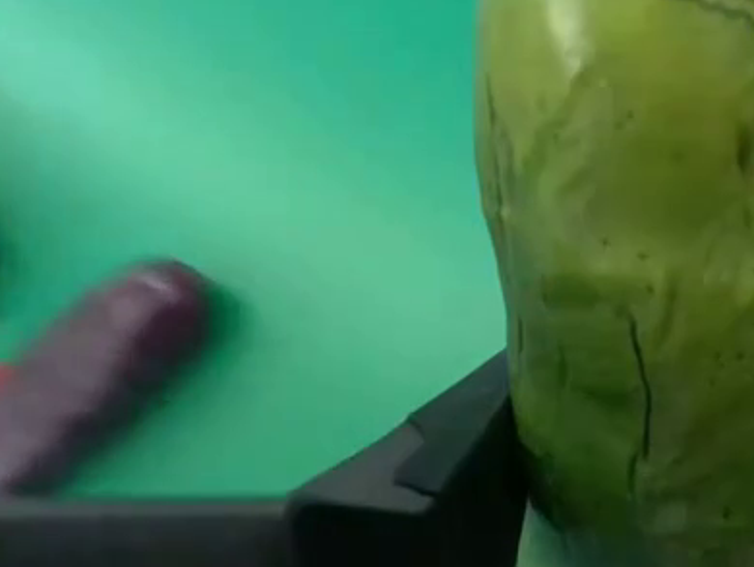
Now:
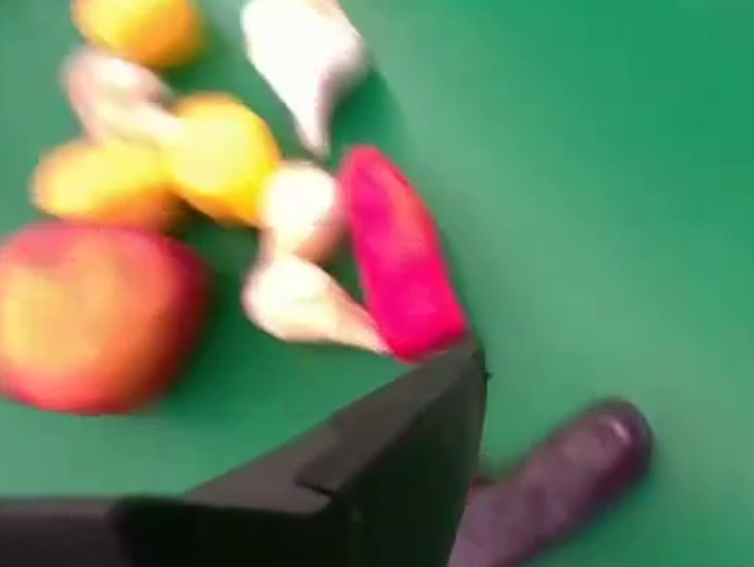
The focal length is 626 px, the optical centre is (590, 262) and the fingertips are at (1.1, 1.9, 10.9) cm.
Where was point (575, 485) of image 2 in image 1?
[108, 351]
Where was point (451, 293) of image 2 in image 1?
out of view
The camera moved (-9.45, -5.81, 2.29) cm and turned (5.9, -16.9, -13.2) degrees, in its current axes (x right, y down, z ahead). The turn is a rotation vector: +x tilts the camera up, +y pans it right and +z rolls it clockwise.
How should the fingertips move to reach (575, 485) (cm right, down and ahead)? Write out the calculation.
In image 1: (108, 351)
Lens distortion: small
Without the rotation = (108, 351) rotated by (-5.9, 16.9, 13.2) degrees = (337, 321)
Parallax in x = 337 - 575 = -238 px
Pixels from centre = 337 - 590 = -253 px
Depth = (focal length * move right - pixels from centre * move ahead) / parallax = (626 * (-9.45) - (-253) * 2.29) / (-238) = (-5915.7 - (-579.37)) / (-238) = -5336.33 / (-238) = 22.4 cm
Right of the camera = (x - centre x) * depth / focal length = (575 - 590) * 22.4 / 626 = -0.5 cm
Down from the camera = (y - centre y) * depth / focal length = (485 - 262) * 22.4 / 626 = 8.0 cm
From the fingertips = (right, down, depth) - fingertips = (-0.5, 8.0, 22.4) - (1.1, 1.9, 10.9) = (-1.6, 6.1, 11.5) cm
Between the fingers? no
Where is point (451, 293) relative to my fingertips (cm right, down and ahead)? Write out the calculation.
In image 1: out of view, so can't triangulate
Depth: about 27.9 cm
Right of the camera = (x - centre x) * depth / focal length = (451 - 590) * 27.9 / 626 = -6.2 cm
Down from the camera = (y - centre y) * depth / focal length = (293 - 262) * 27.9 / 626 = 1.4 cm
From the fingertips = (right, down, depth) - fingertips = (-6.2, 1.4, 27.9) - (1.1, 1.9, 10.9) = (-7.3, -0.5, 17.0) cm
Between the fingers? no
